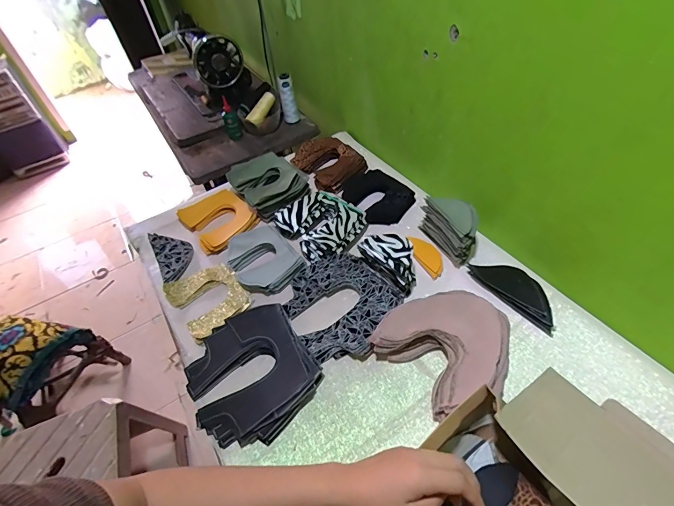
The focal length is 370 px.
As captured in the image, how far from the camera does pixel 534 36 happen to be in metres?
0.488

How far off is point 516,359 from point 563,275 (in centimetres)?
16.0

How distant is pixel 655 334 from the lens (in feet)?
1.761

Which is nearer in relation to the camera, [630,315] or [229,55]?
[630,315]

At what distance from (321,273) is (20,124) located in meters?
2.501

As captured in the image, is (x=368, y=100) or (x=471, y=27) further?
(x=368, y=100)

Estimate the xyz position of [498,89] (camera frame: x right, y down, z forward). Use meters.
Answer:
(0.246, -0.249, 0.571)

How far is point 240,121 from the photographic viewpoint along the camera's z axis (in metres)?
1.069

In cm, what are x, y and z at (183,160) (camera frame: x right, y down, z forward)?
(-43.4, -26.1, 105.8)

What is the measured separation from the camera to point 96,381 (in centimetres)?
138.5

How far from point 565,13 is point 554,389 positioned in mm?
485

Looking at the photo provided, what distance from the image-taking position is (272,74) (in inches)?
47.38

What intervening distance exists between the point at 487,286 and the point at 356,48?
0.595 meters

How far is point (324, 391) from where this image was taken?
1.907 feet

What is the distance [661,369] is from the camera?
1.771 feet

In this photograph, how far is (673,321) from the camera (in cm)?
50.8

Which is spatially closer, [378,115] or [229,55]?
[378,115]

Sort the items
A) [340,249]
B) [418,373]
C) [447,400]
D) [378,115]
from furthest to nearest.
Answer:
[378,115] > [340,249] > [418,373] > [447,400]

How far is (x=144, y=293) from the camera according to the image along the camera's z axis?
1.673 metres

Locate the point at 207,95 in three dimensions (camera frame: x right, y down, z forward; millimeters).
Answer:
(-403, -489, 1167)

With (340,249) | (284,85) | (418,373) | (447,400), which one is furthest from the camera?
(284,85)

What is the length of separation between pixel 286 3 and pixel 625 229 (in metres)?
0.937

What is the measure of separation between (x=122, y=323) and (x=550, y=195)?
163.5 centimetres
